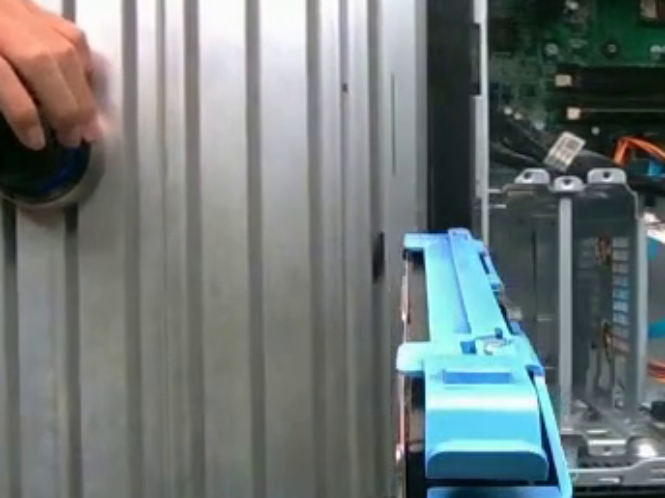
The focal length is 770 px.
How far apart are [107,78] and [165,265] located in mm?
128

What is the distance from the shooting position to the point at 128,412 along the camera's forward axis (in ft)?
1.702

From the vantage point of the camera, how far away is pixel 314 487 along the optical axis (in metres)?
0.510

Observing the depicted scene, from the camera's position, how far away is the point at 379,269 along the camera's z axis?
0.510 m

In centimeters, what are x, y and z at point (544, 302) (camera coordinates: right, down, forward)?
(9.9, 2.5, 35.1)

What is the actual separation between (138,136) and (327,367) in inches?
7.71

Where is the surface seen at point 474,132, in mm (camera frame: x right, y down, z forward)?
(62, -51, 328)

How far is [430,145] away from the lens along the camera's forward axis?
32.5 centimetres

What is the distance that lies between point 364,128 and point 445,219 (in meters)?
0.194

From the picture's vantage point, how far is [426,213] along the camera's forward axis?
0.328 meters

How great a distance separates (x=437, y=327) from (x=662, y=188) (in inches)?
13.00

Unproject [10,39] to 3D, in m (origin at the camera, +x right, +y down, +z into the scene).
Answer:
(-0.182, -0.120, 0.455)

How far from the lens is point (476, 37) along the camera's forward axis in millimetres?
327

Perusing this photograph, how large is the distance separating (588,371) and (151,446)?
291 millimetres

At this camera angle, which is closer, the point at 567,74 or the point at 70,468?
the point at 567,74

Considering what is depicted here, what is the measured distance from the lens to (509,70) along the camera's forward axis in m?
0.477

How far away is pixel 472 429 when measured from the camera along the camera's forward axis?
0.103 metres

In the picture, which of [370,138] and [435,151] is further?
[370,138]

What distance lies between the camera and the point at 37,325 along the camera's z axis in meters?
0.523

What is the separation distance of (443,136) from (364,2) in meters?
0.216

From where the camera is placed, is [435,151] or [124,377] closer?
[435,151]

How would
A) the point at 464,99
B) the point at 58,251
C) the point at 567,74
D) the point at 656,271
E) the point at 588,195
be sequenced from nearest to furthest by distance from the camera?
the point at 464,99 < the point at 588,195 < the point at 567,74 < the point at 656,271 < the point at 58,251

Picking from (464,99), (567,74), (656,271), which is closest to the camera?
(464,99)
